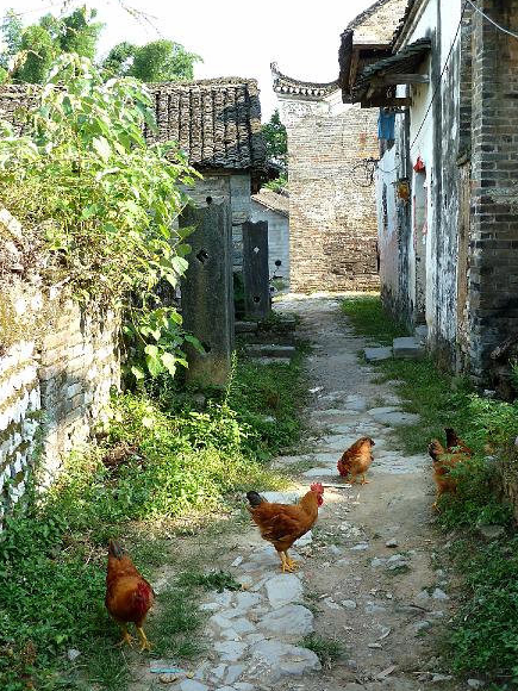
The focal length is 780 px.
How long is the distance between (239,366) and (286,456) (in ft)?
9.15

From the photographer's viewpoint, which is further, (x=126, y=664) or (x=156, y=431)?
(x=156, y=431)

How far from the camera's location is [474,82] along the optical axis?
818 cm

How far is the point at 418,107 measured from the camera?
12162 millimetres

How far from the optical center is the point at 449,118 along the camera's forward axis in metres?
9.33

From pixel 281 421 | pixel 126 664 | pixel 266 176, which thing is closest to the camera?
pixel 126 664

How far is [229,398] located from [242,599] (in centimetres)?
318

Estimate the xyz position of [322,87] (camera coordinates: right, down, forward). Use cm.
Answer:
(214, -874, 2626)

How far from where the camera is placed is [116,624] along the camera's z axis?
402cm

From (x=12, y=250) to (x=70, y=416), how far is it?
146 cm

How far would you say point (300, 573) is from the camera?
15.7 feet

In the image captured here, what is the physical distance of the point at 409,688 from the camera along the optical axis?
11.6 ft

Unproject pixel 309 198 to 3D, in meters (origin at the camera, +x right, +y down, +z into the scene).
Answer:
(1.69, -4.97, 26.20)

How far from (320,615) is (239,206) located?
1087cm

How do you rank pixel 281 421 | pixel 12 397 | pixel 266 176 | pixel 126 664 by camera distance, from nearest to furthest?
pixel 126 664, pixel 12 397, pixel 281 421, pixel 266 176

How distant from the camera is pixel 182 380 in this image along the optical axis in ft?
25.6

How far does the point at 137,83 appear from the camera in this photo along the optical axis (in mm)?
6305

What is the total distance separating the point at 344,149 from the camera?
26.3m

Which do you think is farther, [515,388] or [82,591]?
[515,388]

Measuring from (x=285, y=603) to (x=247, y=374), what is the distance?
4.74 m

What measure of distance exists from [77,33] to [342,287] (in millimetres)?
20294

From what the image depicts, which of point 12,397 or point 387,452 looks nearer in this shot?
point 12,397

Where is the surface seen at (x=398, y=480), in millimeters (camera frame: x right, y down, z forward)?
(1135, 1101, 6308)
